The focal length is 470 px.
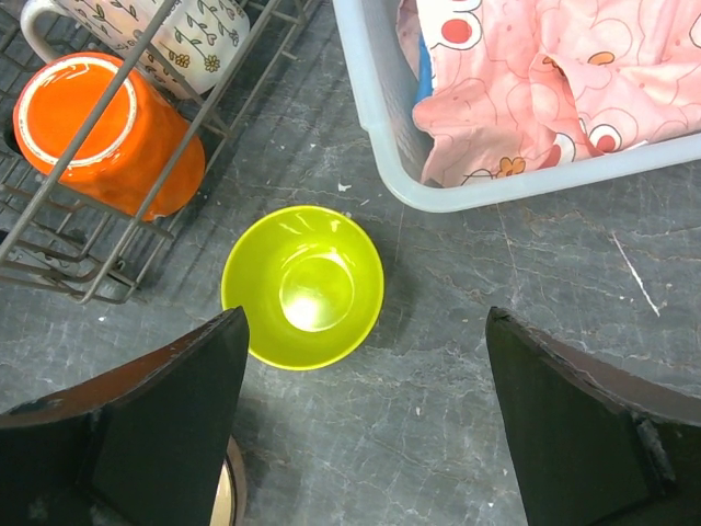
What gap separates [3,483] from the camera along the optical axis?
56mm

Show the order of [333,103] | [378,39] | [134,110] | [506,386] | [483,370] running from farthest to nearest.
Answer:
[333,103] → [483,370] → [378,39] → [134,110] → [506,386]

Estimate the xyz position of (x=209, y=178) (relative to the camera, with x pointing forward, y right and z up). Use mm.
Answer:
(410, -120, 73)

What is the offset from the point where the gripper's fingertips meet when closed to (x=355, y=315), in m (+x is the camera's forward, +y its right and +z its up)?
(0.199, -0.001, -0.021)

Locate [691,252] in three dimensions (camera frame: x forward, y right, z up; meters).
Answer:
(0.334, 0.250, 0.008)

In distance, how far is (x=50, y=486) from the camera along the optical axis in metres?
0.061

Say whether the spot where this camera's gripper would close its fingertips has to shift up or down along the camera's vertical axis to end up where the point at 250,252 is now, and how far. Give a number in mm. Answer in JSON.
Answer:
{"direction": "up", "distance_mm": 25}

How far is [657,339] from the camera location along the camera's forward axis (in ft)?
1.070

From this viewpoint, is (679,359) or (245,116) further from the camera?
(245,116)

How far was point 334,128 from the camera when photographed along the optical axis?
400 mm

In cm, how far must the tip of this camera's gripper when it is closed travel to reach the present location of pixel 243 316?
3.7

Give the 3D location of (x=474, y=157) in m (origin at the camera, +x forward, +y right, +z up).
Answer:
(0.336, 0.089, 0.076)

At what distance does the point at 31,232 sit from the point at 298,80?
26.5 cm

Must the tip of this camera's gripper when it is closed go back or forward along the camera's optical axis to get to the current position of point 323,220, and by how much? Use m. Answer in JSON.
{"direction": "forward", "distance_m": 0.192}

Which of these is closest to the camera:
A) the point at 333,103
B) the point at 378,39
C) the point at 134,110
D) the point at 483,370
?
the point at 134,110

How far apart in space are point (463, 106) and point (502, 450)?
25.1 cm

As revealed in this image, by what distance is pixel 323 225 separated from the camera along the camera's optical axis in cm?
34.5

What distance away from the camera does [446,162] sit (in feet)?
1.040

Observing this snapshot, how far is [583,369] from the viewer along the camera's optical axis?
91 mm

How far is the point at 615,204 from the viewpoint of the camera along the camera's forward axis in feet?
1.148

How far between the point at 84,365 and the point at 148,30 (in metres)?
0.275

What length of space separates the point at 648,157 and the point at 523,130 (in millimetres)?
111

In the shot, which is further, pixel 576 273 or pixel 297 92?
pixel 297 92

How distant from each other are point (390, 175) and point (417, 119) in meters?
0.084

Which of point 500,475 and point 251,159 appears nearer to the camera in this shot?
point 500,475

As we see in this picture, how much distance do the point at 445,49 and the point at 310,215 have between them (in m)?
0.144

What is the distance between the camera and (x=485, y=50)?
1.065 ft
